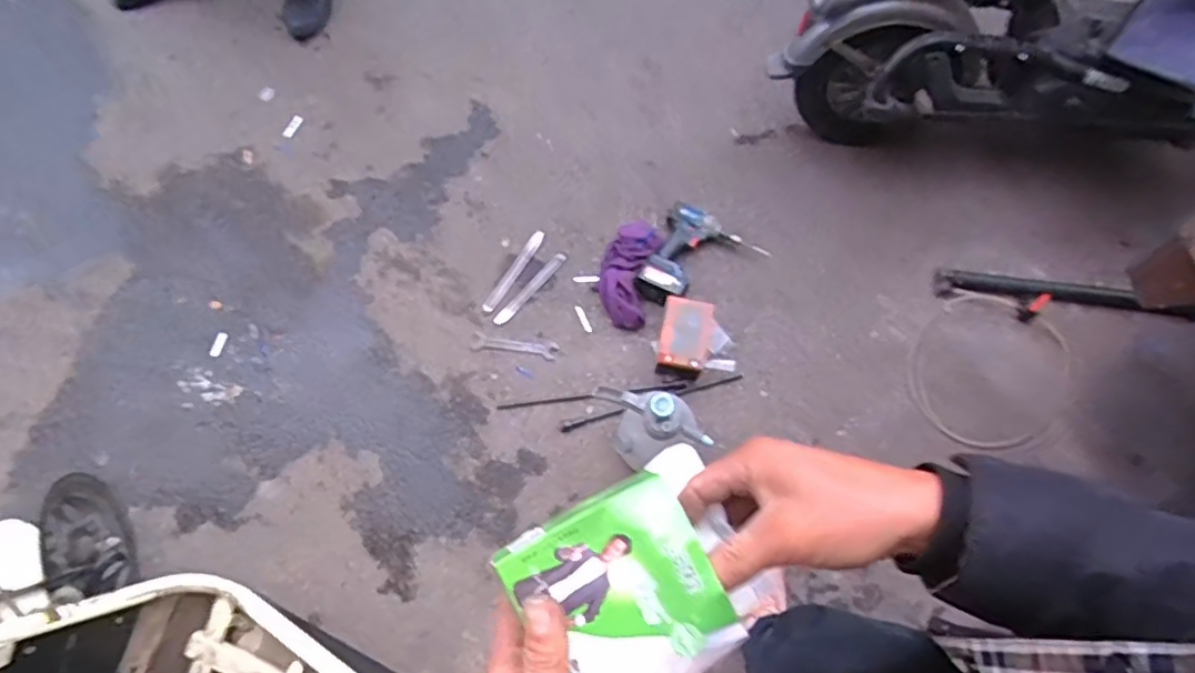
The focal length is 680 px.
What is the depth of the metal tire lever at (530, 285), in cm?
157.6
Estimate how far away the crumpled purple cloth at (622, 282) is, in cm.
156.5
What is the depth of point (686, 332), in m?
1.435
